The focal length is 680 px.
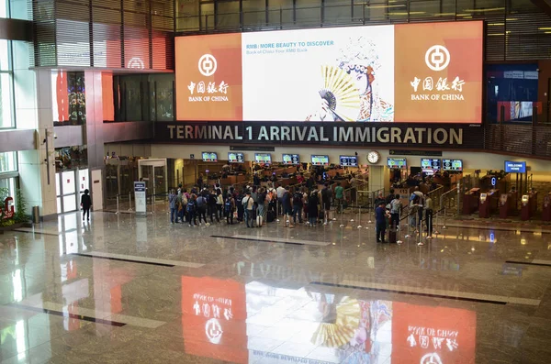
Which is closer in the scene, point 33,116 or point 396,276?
point 396,276

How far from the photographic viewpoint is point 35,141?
25.0m

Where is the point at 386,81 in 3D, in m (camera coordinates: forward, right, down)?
(26.31, 4.27, -3.90)

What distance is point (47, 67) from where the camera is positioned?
24234mm

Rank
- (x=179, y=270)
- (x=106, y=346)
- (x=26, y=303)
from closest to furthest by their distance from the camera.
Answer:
(x=106, y=346)
(x=26, y=303)
(x=179, y=270)

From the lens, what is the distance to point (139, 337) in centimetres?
1205

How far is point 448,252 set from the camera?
60.7 feet

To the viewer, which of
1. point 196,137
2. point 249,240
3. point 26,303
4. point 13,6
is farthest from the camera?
point 196,137

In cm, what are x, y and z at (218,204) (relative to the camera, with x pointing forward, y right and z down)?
(2377, -200, 77)

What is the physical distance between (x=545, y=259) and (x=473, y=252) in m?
1.87

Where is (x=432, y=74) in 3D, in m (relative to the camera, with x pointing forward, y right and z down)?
(25.52, 5.90, -4.02)

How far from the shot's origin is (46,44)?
24.1 meters

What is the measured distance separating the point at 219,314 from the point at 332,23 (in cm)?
1697

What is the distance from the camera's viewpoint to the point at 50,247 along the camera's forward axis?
2036 cm

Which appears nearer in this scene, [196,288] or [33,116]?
[196,288]

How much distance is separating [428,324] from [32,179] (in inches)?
697

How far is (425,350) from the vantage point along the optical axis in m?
11.2

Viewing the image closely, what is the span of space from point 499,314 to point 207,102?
19.2 metres

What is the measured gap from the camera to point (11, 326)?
12.8 meters

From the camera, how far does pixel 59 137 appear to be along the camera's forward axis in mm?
26422

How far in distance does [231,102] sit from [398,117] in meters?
7.23

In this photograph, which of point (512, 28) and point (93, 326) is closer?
point (93, 326)

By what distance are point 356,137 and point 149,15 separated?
9.96 metres
